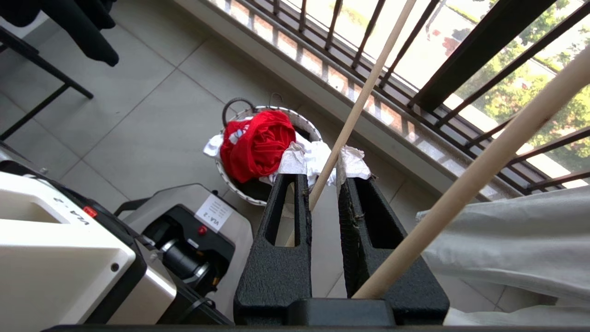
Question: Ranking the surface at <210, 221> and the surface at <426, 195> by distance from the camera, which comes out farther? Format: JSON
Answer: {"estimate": "surface at <426, 195>"}

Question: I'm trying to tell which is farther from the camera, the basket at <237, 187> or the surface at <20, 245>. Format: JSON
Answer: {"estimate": "basket at <237, 187>"}

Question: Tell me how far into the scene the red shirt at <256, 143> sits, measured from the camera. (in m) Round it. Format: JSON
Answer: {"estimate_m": 0.93}

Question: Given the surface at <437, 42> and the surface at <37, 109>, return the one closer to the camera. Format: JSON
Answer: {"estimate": "surface at <437, 42>"}

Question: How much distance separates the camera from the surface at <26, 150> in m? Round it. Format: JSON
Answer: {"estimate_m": 1.31}

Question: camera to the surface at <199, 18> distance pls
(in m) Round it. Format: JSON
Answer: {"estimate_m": 1.47}

